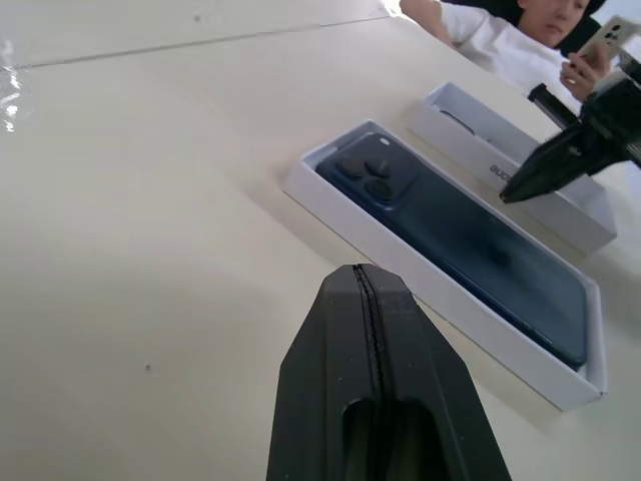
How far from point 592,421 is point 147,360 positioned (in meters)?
0.204

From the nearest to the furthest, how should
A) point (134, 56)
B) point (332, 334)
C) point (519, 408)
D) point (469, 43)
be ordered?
point (332, 334)
point (519, 408)
point (134, 56)
point (469, 43)

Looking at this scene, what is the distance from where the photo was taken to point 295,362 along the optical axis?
2.66 inches

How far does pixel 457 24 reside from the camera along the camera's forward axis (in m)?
0.929

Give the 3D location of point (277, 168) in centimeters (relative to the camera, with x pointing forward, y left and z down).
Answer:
(21.8, 2.4, -4.0)

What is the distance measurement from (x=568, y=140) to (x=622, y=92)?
3.8cm

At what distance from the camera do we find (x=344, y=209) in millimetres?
187

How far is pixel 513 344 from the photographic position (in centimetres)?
17.5

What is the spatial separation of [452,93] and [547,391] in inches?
11.00

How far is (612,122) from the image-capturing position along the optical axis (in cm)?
24.6

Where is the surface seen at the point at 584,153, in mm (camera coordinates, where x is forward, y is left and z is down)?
(256, -173, -58)

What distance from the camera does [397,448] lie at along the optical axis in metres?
0.060

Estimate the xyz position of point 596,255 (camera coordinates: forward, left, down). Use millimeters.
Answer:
(322, -228, 11)

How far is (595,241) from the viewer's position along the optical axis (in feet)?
0.991

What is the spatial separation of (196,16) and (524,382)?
0.330 meters

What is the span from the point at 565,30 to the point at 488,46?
189 mm

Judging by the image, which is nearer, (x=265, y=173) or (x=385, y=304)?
(x=385, y=304)

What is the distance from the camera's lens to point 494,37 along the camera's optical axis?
94.0 centimetres

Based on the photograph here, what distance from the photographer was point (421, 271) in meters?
0.180

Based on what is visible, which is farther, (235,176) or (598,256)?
(598,256)

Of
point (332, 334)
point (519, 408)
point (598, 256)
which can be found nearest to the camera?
point (332, 334)

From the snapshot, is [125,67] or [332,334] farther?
[125,67]

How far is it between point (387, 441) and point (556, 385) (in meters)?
0.154
